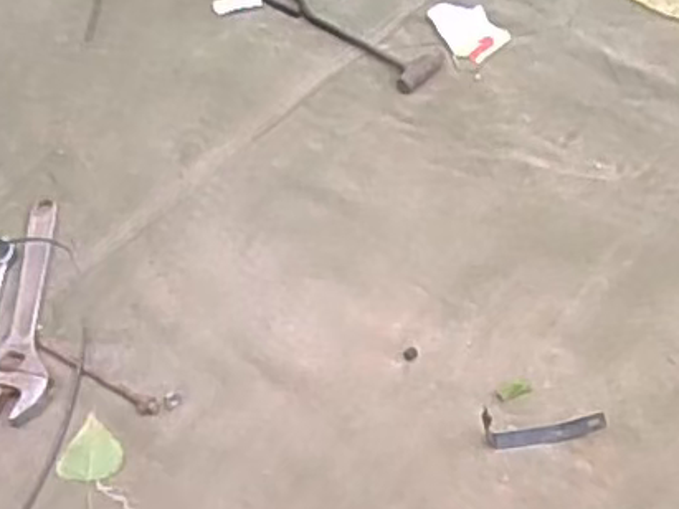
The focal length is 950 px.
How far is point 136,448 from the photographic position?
888 millimetres

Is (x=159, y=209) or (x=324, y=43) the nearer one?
(x=159, y=209)

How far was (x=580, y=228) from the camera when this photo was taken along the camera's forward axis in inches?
39.15

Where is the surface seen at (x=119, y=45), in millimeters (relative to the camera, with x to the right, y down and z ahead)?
(-276, -263, 1215)

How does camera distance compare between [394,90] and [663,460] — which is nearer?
[663,460]

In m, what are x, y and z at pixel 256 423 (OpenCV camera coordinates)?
(-0.077, 0.159, 0.894)

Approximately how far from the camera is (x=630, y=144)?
1061mm

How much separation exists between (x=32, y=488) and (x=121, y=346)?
157 mm

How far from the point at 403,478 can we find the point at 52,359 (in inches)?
14.42

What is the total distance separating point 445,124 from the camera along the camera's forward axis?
1098mm

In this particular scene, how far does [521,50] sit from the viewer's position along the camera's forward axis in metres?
1.17

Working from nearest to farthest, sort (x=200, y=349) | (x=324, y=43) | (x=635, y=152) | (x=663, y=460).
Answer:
1. (x=663, y=460)
2. (x=200, y=349)
3. (x=635, y=152)
4. (x=324, y=43)

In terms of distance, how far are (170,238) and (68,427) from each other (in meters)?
0.23

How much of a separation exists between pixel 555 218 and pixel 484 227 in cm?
7.7

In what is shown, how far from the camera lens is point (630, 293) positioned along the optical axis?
945 millimetres

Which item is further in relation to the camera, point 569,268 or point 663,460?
point 569,268

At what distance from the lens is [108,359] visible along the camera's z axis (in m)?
0.94

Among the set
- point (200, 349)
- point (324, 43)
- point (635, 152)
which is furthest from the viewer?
point (324, 43)

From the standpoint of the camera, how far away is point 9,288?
3.309 feet

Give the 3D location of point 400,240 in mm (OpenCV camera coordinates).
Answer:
(65, -15, 1003)

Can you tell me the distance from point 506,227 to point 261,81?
371mm

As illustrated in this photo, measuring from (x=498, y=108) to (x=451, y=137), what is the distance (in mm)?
78

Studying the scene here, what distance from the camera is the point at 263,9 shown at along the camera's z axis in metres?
1.25
